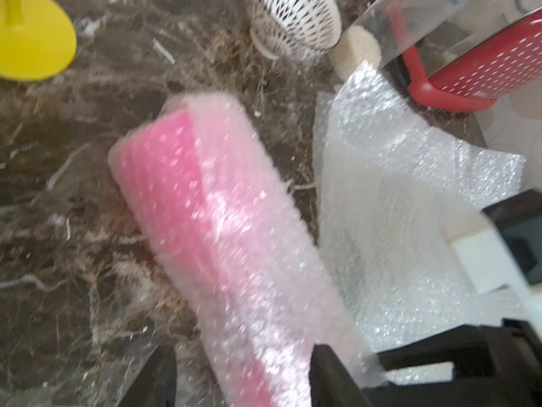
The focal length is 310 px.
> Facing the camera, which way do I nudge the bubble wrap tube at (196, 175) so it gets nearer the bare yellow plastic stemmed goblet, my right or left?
right
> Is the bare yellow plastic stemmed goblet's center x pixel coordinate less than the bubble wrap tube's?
yes
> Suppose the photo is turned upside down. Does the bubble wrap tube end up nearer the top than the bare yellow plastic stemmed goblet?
yes
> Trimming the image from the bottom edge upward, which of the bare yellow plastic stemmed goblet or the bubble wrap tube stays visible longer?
the bare yellow plastic stemmed goblet
